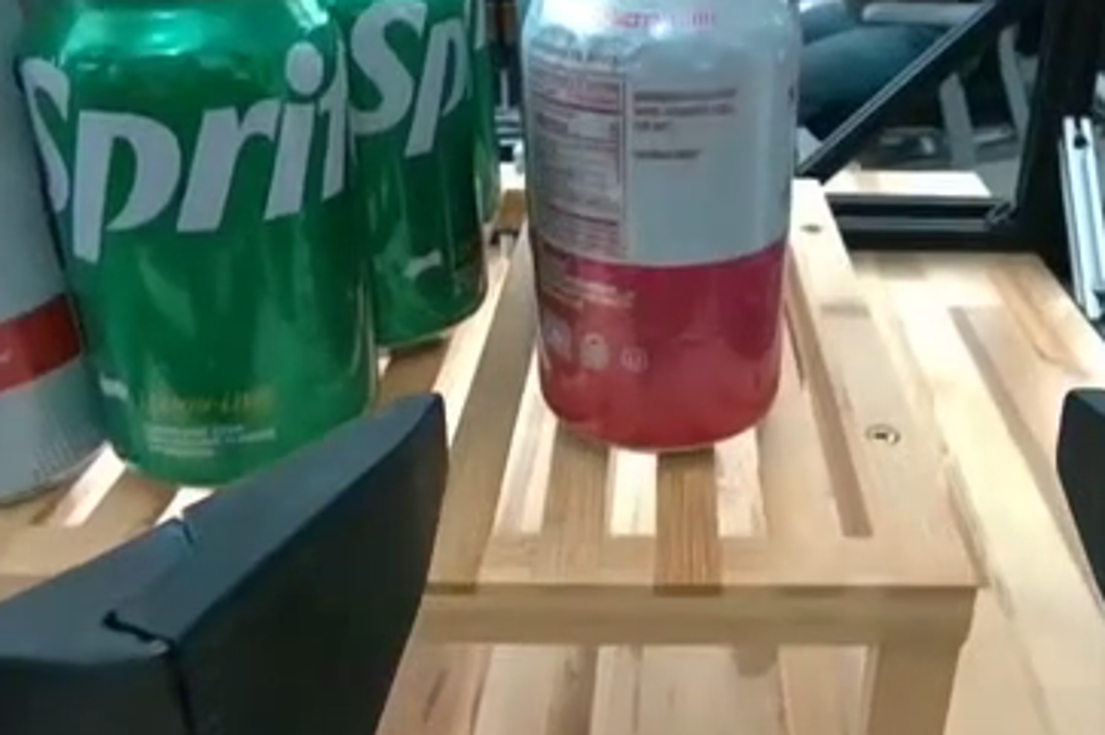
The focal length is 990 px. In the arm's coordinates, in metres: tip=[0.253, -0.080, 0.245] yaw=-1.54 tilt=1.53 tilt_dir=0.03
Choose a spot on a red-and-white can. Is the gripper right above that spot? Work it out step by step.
Red-and-white can: pixel (657, 184)
Where the gripper would land: below the image
Error right in the image ≈ -0.013 m
Error up in the image ≈ 0.118 m
Image right, in the arm's axes = (cos(yaw), sin(yaw)) = (cos(-1.54), sin(-1.54)) = (0.031, -1.000)
Image up, in the arm's axes = (-sin(yaw), cos(yaw)) = (1.000, 0.031)
Move = error right × image right + error up × image up = -0.013 × (0.031, -1.000) + 0.118 × (1.000, 0.031) = (0.118, 0.017) m
New position = tip + move = (0.253, -0.080) + (0.118, 0.017) = (0.371, -0.063) m
Length of the move = √(0.118² + 0.017²) = 0.119 m
Lined up (within 0.02 m)? 0.119 ≥ 0.02, so no
